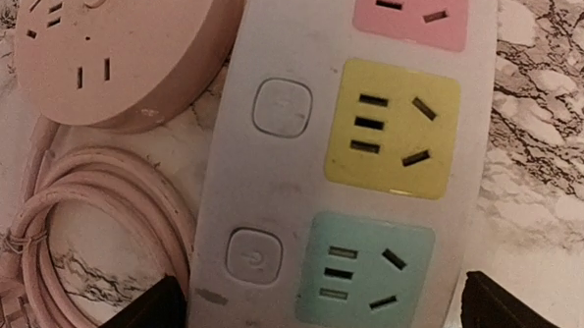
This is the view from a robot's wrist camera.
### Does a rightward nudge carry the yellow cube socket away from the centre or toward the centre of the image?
Away from the centre.

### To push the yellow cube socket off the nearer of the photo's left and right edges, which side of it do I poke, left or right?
Left.

